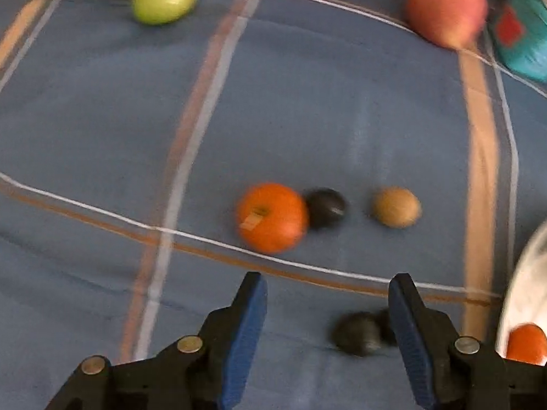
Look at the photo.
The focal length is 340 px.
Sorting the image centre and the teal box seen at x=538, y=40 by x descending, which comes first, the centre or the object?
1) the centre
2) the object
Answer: 2
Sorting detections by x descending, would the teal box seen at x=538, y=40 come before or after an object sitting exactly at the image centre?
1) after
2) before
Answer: 2
